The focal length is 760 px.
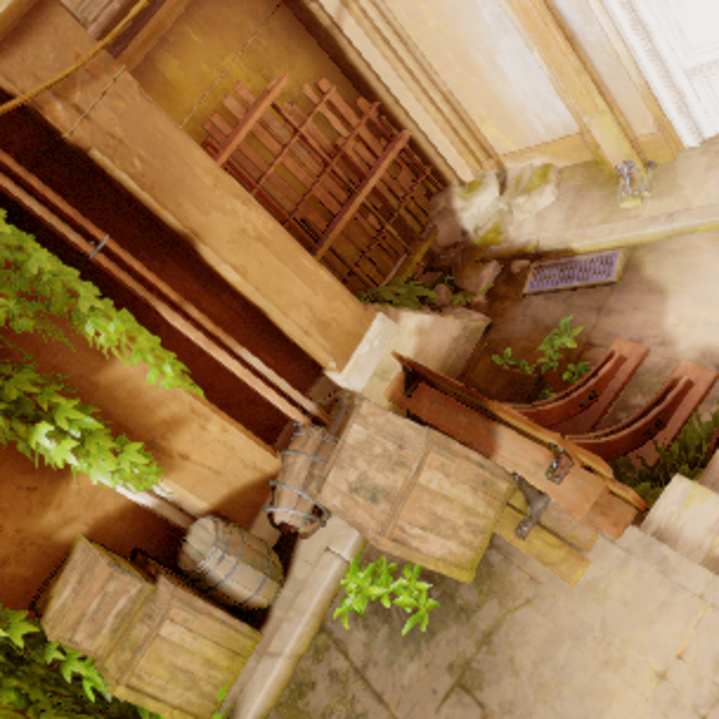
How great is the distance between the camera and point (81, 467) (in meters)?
5.60

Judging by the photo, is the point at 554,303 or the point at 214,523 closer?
the point at 214,523

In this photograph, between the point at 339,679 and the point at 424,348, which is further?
the point at 424,348

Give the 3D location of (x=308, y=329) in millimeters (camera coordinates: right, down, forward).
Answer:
(-476, -295, 6814)

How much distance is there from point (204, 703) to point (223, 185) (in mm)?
4126

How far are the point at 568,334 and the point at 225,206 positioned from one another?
3.86 m

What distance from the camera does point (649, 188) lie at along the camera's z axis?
8153 millimetres

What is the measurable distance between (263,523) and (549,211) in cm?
494

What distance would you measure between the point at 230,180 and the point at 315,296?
52.5 inches

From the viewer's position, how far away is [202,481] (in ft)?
21.0

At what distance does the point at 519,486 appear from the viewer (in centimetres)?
535

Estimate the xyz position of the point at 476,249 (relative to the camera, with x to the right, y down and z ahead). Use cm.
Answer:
(141, -139, 935)

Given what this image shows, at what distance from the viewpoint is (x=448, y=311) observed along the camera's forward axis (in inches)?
361

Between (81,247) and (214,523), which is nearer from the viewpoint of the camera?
(81,247)

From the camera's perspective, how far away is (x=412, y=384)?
21.3 feet

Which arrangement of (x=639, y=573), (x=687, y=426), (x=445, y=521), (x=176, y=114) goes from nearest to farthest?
1. (x=639, y=573)
2. (x=445, y=521)
3. (x=687, y=426)
4. (x=176, y=114)

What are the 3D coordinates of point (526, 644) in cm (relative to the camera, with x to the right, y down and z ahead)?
(105, 180, 516)

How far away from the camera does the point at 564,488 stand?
5066 millimetres

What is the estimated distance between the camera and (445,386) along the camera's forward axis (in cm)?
625

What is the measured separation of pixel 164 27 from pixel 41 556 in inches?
198

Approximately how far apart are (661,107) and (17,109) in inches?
247

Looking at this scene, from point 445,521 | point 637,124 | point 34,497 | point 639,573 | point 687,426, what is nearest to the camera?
point 639,573

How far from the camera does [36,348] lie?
17.5ft
